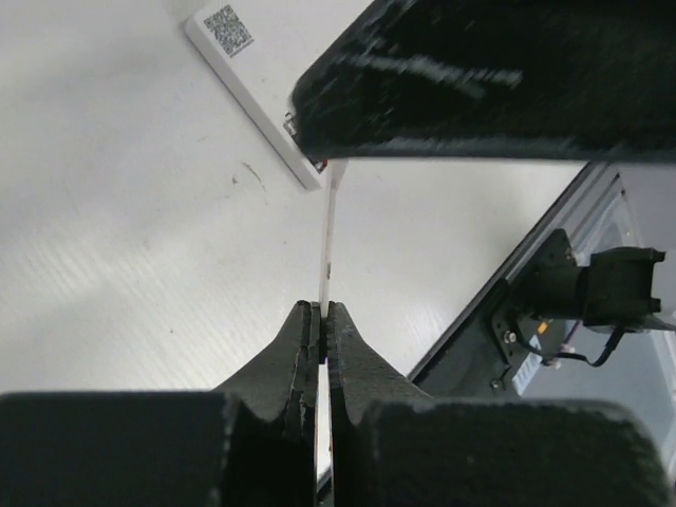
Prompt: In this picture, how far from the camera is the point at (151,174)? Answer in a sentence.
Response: The point at (151,174) has a depth from the camera of 11.7 inches.

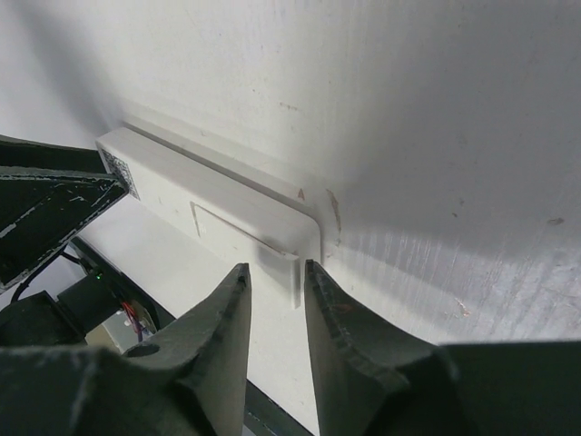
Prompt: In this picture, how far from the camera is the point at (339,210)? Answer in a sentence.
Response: The point at (339,210) has a depth from the camera of 5.8 inches.

